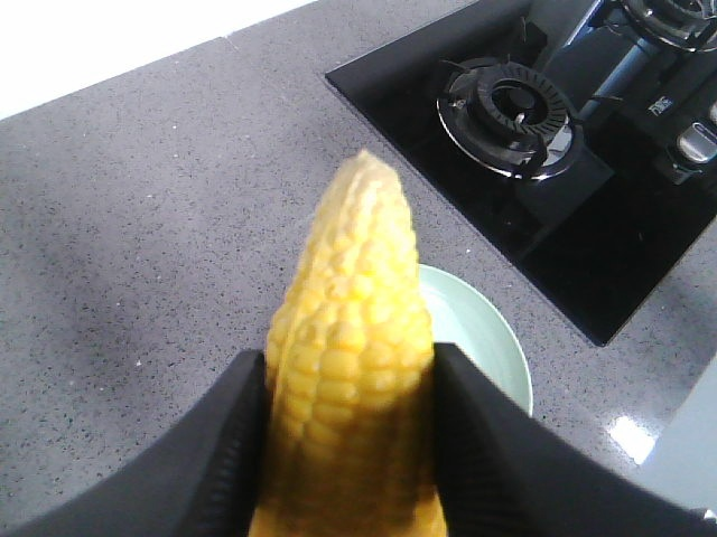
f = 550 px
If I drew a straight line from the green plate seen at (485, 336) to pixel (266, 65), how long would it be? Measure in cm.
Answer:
Approximately 36.7cm.
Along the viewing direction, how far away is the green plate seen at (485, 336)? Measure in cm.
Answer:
Approximately 47.6cm.
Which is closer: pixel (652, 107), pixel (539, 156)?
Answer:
Pixel (539, 156).
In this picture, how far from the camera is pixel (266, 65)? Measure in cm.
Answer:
Approximately 60.6cm.
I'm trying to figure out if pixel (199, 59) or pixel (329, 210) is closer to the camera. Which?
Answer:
Pixel (329, 210).
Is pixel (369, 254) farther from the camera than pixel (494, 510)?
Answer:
Yep.
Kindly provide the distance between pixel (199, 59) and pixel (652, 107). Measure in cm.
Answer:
Approximately 55.7cm.
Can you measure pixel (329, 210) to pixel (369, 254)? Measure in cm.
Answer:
Approximately 1.4cm.
